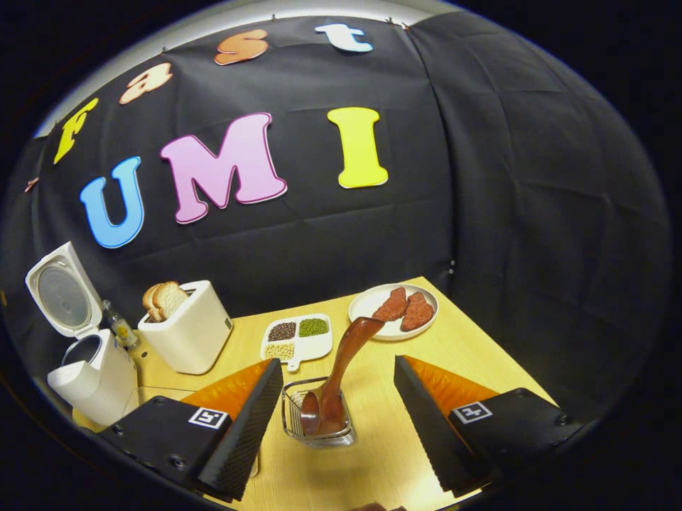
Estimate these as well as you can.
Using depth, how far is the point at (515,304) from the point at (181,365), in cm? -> ~98.7 cm
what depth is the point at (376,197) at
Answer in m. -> ~0.681 m
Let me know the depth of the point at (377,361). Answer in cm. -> ~35.7 cm
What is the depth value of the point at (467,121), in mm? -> ~570 mm
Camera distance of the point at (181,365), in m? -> ~0.336 m
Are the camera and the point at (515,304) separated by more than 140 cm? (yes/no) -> no
